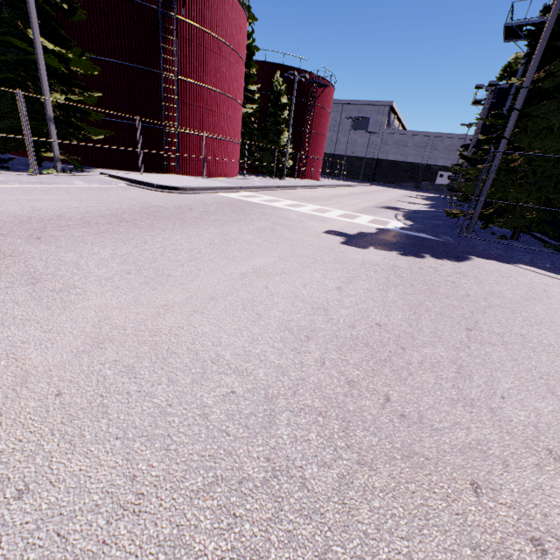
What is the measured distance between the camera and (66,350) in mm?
2740

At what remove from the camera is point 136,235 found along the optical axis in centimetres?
640

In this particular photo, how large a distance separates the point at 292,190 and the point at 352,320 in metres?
19.9

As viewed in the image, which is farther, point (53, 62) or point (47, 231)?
point (53, 62)

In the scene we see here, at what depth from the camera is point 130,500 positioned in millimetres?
1657

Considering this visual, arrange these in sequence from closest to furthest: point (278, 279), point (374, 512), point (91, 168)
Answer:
point (374, 512) < point (278, 279) < point (91, 168)

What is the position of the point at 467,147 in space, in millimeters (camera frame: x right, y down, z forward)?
(26854, -18967, 40062)

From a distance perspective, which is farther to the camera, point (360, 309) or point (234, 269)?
point (234, 269)

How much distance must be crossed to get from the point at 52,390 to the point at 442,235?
12.1 m

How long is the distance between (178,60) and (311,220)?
51.5 feet

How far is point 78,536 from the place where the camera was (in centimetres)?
148

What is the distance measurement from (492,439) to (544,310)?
437 cm

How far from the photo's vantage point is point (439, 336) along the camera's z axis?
3.89 m

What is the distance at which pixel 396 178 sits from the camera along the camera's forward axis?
64.8 m

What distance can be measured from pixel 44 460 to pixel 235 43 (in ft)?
89.7

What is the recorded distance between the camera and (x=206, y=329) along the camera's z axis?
3.36m

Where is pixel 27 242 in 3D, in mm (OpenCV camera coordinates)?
(-4677, -689, 5188)

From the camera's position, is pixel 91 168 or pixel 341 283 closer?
pixel 341 283

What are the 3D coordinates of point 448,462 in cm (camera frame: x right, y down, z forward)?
(129, 139, 214)

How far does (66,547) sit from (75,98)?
17.8 metres

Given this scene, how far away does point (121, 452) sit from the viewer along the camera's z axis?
191cm

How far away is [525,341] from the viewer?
4051 mm

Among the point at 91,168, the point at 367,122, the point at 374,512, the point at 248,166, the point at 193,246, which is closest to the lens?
the point at 374,512
